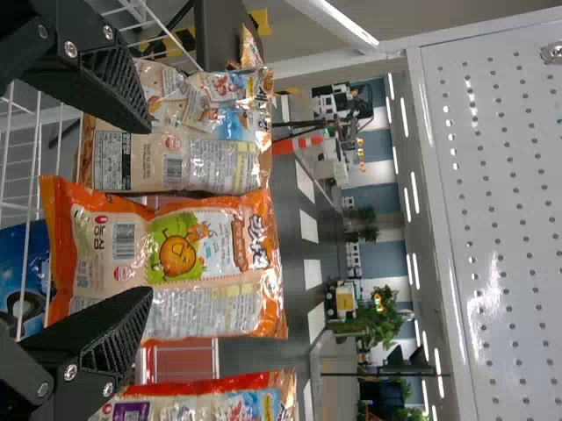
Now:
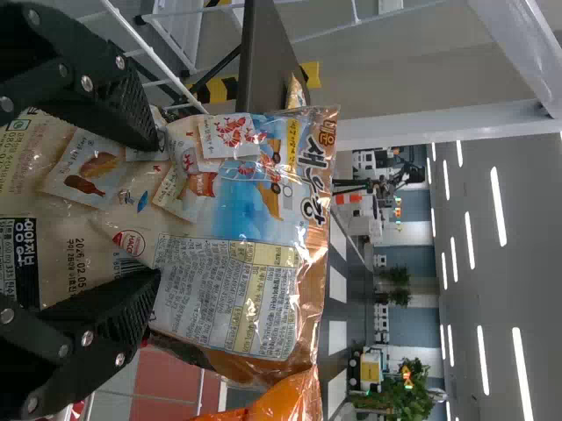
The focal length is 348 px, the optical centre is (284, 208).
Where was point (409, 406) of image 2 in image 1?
[381, 326]
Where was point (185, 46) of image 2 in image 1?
[135, 2]
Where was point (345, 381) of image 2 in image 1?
[323, 312]
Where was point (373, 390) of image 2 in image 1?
[349, 317]
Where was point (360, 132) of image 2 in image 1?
[277, 69]
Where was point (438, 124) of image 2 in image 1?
[316, 62]
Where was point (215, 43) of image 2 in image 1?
out of view
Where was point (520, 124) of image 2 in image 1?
[353, 58]
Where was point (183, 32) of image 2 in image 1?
out of view
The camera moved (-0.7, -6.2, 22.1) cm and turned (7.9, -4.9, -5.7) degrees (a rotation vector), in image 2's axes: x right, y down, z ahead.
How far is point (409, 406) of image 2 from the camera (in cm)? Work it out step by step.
Match in image 1: (381, 326)
Lens distortion: small
Corrected for the turn = (381, 326) rotated by (-7.9, 4.9, 5.7) degrees = (405, 398)
Shift in y = 398 − 406 = -8 px, too small to triangulate
Depth ≈ 705.4 cm
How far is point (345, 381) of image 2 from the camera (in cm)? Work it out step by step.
Match in image 1: (323, 312)
Lens distortion: small
Corrected for the turn = (323, 312) rotated by (-7.9, 4.9, 5.7) degrees = (343, 374)
Shift in y = 374 − 381 = -7 px, too small to triangulate
Depth ≈ 695.5 cm
